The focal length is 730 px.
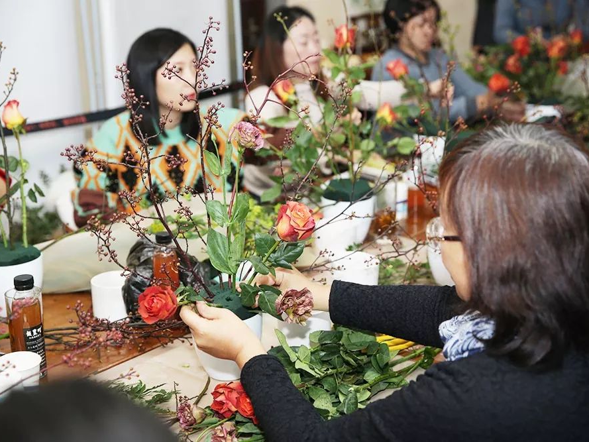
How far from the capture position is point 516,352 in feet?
2.92

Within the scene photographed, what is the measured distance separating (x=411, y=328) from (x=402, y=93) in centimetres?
186

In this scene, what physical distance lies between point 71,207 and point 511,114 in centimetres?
168

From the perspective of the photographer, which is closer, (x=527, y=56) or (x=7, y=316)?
(x=7, y=316)

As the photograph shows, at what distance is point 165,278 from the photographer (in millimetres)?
1347

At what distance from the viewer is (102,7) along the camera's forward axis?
337cm

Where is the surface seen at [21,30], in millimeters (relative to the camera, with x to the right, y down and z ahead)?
(-1184, -828, 3179)

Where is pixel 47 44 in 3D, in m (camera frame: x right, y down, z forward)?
(-1.11, -0.79, 3.29)

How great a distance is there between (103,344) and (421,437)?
1.74 feet

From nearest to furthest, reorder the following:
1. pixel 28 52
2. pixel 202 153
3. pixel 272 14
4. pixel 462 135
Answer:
pixel 202 153 < pixel 462 135 < pixel 272 14 < pixel 28 52

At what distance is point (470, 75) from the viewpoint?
357 centimetres

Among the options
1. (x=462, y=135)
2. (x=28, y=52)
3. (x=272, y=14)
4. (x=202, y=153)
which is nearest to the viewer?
(x=202, y=153)

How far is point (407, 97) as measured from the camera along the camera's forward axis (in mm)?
2401

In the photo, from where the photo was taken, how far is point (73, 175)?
8.49 ft

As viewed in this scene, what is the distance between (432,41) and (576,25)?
5.13 feet

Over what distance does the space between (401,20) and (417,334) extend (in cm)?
234

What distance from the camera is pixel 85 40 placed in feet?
11.1

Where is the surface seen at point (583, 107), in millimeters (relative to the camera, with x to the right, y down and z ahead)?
(1128, -445, 2841)

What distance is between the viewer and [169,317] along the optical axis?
140 centimetres

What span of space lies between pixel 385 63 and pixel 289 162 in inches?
58.0

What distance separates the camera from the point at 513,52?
3.63 meters

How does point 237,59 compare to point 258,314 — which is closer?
point 258,314

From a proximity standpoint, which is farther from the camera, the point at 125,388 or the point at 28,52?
the point at 28,52
